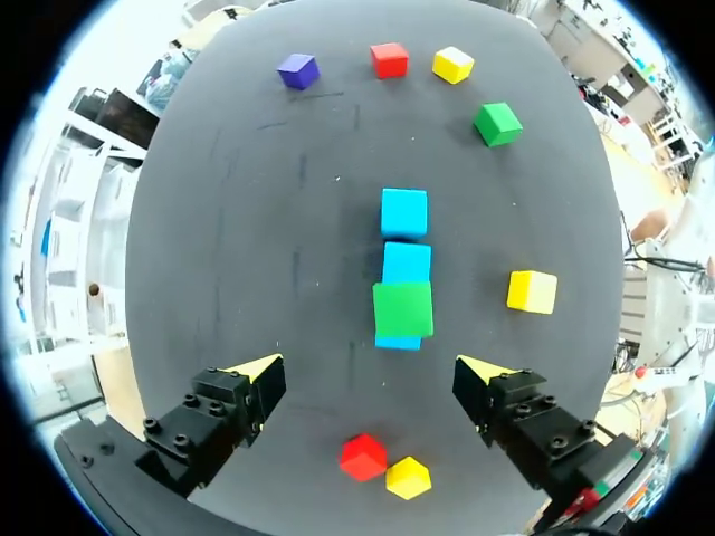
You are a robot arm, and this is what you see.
- What's the straight distance from the surface at [315, 162] over to the surface at [255, 385]? Tell me briefly.
- roughly 17.9 centimetres
- Tell me the depth offset from the surface at [255, 385] to the surface at [219, 271]. Tell me briefly.
- About 11.6 centimetres further away.
- From the camera, how far is the surface at [388, 231]? Tell me briefly.
- 15.2 centimetres or so.
- distance from camera to the surface at [315, 162]? Tell me briefly.
- The camera is 18.6 centimetres from the surface at [315, 162].
